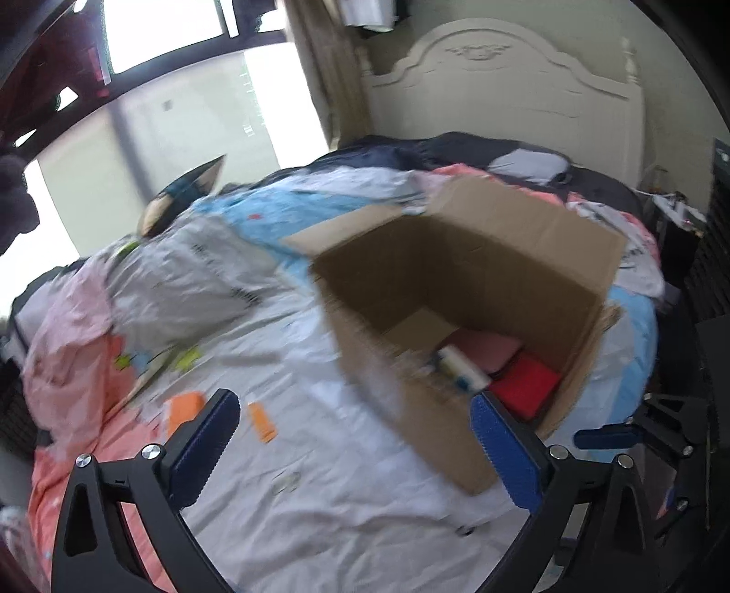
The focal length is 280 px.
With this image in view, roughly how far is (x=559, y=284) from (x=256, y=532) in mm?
391

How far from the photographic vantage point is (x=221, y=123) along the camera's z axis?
102.0 centimetres

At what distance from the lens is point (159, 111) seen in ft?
2.568

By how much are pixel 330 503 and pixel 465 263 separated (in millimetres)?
299

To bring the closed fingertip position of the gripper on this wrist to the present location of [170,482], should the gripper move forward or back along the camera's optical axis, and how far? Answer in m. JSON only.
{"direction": "back", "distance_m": 0.076}

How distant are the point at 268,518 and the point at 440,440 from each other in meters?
0.202

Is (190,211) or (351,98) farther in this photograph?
(351,98)

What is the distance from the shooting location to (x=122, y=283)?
0.440m

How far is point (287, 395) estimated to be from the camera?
355 millimetres

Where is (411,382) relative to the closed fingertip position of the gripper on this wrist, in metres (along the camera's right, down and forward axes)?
(0.036, 0.010, 0.040)

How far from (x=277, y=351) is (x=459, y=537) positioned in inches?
13.41

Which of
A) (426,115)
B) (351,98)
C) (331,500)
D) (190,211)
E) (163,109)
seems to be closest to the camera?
(331,500)

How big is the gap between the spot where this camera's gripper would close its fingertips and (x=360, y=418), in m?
0.180

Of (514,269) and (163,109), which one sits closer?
(514,269)

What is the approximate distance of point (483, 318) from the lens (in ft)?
1.035

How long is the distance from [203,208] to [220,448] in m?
0.692

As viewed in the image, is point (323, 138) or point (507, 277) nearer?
point (507, 277)

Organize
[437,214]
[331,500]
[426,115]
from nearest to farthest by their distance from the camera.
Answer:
[331,500], [437,214], [426,115]

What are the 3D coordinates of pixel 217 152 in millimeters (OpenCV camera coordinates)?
(-664, -775, 1082)

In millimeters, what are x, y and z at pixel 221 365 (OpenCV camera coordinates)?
(-216, 86, 418)

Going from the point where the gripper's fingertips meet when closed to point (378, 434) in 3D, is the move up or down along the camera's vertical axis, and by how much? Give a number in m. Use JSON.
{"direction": "down", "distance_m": 0.093}

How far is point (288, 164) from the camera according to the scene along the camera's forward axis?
1374mm

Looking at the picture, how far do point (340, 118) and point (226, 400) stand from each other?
1568mm

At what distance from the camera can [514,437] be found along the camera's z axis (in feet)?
0.242

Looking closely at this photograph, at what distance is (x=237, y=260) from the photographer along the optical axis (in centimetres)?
54.7

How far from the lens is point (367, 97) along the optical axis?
1.296 m

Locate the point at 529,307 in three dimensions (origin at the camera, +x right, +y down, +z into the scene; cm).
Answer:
(17.9, -0.5, 24.7)
